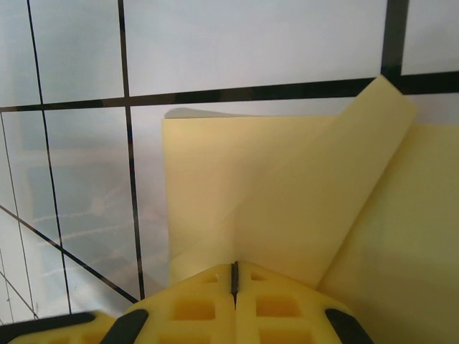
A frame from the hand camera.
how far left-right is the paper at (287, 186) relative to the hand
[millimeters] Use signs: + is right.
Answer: 14
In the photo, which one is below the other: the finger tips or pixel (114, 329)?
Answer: pixel (114, 329)
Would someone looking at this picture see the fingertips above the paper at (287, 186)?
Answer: no
